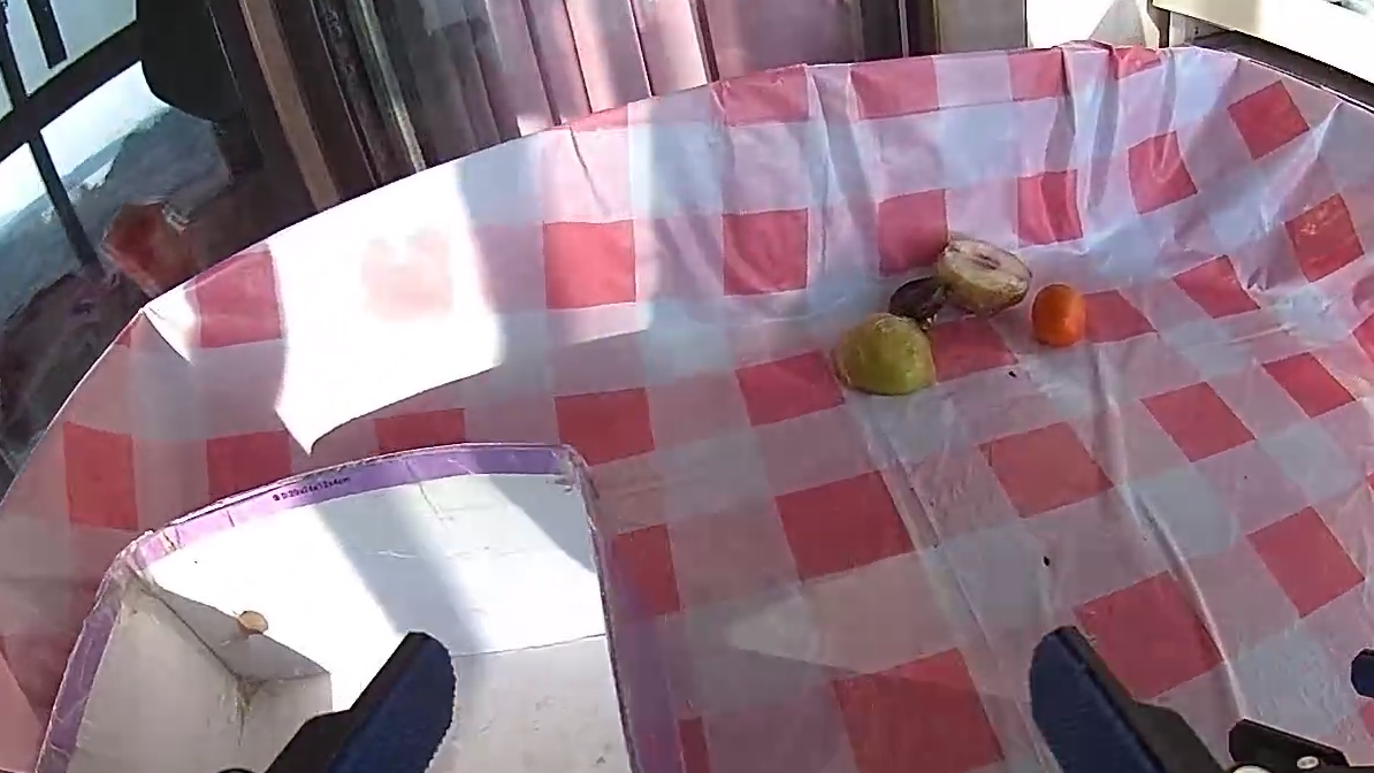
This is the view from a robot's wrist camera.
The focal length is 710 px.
Let's figure out how wide the yellow-green fruit @ column 884, row 357 is.
A. 15.0cm
B. 5.7cm
C. 3.5cm
D. 9.3cm
B. 5.7cm
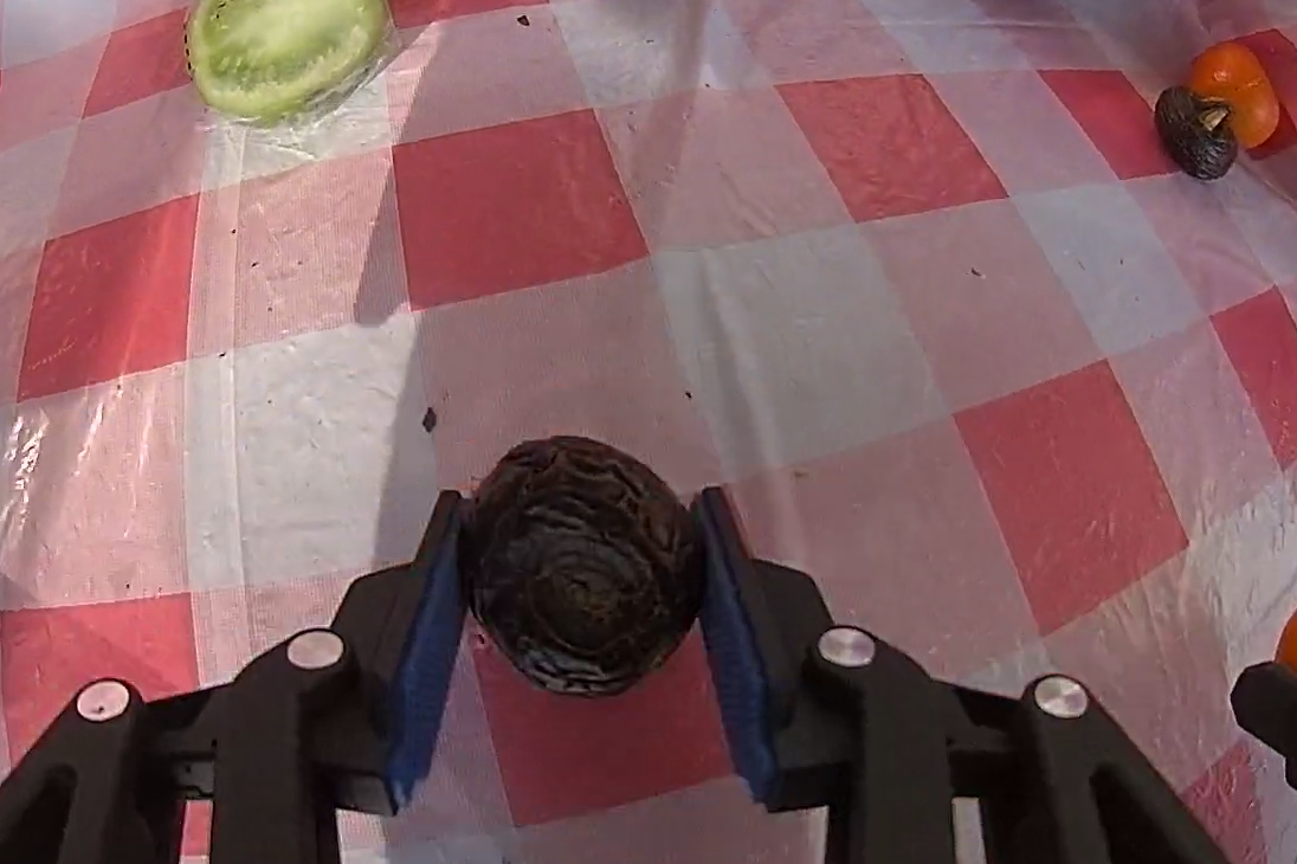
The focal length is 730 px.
Let's figure out how wide the dark wrinkled fruit @ column 578, row 550 is.
A. 6.1cm
B. 15.9cm
C. 3.8cm
D. 9.9cm
C. 3.8cm
